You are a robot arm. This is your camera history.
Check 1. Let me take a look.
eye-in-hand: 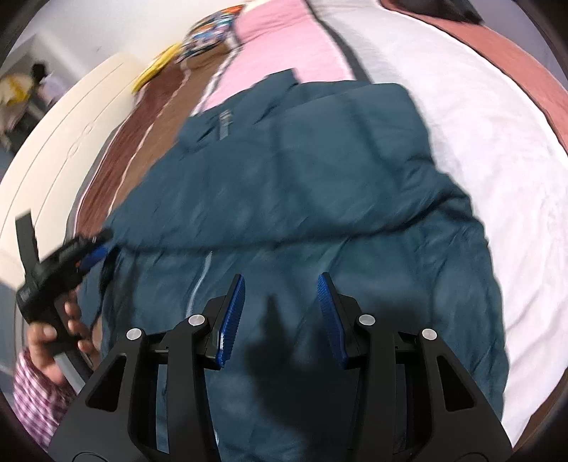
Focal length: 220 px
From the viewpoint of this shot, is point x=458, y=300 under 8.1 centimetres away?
Nope.
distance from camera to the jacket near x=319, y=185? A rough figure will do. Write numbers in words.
Eighteen centimetres.
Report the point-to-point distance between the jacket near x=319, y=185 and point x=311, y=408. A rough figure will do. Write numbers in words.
Eighteen centimetres.
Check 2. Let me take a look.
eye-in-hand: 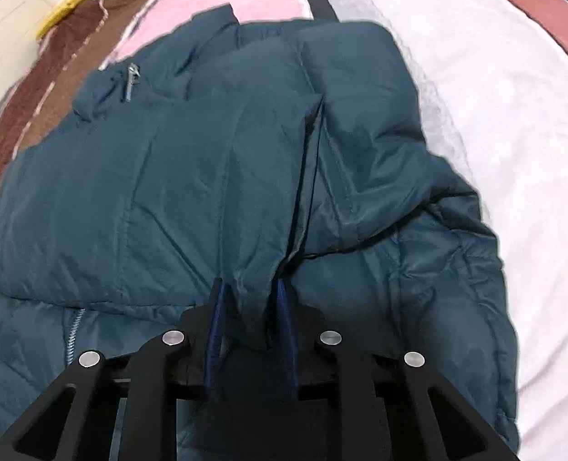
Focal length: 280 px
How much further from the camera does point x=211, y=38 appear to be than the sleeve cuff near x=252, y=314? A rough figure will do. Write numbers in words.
Twelve centimetres.
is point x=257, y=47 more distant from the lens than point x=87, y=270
Yep.
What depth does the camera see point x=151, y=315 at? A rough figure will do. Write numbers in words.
Thirteen centimetres.
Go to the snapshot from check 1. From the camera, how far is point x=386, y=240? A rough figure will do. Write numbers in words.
Fifteen centimetres.
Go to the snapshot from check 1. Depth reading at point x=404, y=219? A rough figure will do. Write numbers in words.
Fourteen centimetres.
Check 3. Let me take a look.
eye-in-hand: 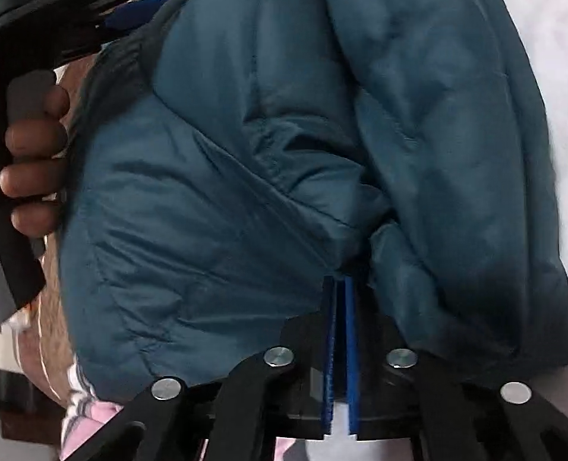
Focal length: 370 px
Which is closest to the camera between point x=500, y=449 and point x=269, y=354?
Point x=500, y=449.
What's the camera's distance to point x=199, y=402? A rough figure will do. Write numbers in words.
Eight centimetres.
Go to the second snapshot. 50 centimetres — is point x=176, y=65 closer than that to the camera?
Yep.
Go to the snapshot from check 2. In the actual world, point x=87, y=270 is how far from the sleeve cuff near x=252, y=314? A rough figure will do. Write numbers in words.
Eleven centimetres.
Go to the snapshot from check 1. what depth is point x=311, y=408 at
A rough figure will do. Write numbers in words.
Twelve centimetres.
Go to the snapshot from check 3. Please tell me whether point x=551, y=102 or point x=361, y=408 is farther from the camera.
Point x=551, y=102.
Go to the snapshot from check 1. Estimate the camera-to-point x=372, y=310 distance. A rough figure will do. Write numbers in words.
Thirteen centimetres.
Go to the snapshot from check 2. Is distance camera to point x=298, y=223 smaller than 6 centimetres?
Nope.
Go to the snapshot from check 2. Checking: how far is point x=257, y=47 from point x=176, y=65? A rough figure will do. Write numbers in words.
Ten centimetres.
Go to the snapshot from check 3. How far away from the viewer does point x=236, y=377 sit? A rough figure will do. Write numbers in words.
Eight centimetres.
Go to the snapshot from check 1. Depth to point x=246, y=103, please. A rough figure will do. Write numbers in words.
Thirty-one centimetres.
